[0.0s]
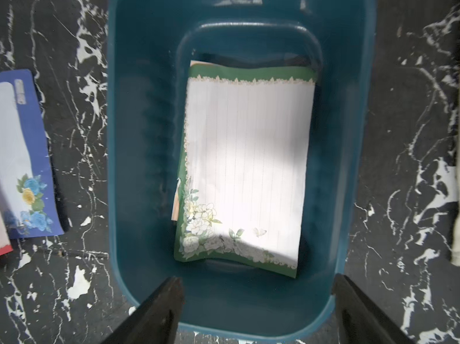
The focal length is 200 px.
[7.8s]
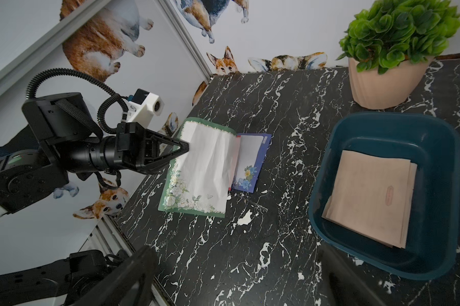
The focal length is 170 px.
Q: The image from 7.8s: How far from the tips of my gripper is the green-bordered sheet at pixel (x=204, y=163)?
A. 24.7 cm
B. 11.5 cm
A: A
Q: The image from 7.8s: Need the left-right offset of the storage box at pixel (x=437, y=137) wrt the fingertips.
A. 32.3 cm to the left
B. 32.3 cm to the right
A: B
